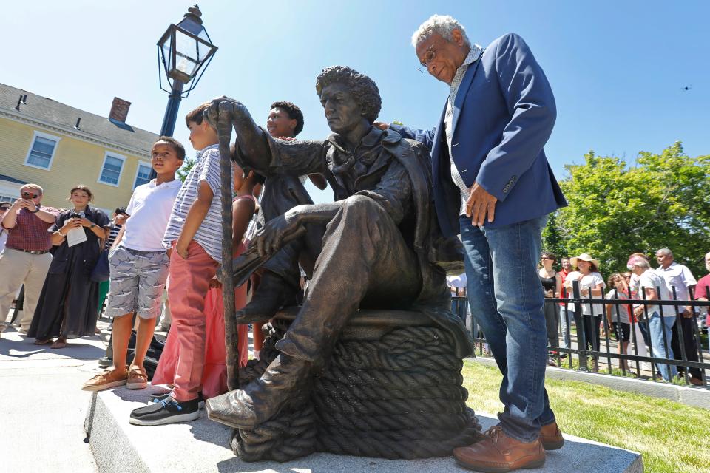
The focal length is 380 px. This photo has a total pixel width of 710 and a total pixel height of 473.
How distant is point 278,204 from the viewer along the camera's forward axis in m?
2.20

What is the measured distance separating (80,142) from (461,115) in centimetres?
2612

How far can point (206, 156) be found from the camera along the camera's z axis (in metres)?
2.48

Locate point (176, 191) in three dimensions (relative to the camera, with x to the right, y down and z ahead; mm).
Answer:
(-1572, -394, 3377)

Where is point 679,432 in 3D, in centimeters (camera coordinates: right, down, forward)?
(261, 158, 308)

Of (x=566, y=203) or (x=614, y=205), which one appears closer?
(x=566, y=203)

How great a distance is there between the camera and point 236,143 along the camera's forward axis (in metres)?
2.15

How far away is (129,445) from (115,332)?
1699mm

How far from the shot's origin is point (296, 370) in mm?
1473

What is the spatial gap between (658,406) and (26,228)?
869cm

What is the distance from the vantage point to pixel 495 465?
1431 millimetres

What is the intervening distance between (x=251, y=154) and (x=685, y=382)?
20.2ft

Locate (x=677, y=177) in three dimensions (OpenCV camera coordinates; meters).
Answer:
(21.37, -3.89, 25.41)

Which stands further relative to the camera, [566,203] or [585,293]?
[585,293]

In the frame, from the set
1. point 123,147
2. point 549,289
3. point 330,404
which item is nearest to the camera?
point 330,404

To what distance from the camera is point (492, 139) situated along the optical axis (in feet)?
5.83

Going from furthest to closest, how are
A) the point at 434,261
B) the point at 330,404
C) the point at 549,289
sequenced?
1. the point at 549,289
2. the point at 434,261
3. the point at 330,404

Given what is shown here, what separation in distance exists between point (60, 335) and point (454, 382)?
6080mm

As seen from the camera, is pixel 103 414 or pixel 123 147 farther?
pixel 123 147

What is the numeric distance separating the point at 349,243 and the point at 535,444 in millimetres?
1080

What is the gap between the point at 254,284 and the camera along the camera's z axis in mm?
2549

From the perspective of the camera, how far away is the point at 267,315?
1.96m

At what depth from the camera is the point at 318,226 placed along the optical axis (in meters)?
2.03
